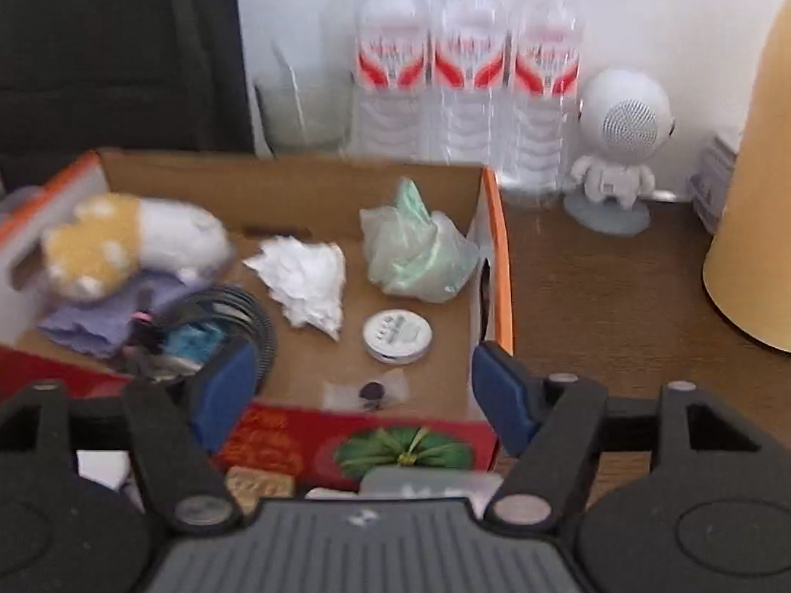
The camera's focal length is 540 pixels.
Q: Of the green bag at pixel (415, 252) and the round tin at pixel (397, 335), which object has the smaller physical size?
A: round tin
Q: The white figure speaker is where the orange-rimmed cardboard box at pixel (499, 266) has to end up. Which way does it move, left or right?
A: right
Q: To reach the crumpled tissue, which way would the orange-rimmed cardboard box at pixel (499, 266) need to slide across the image, right or left?
A: left
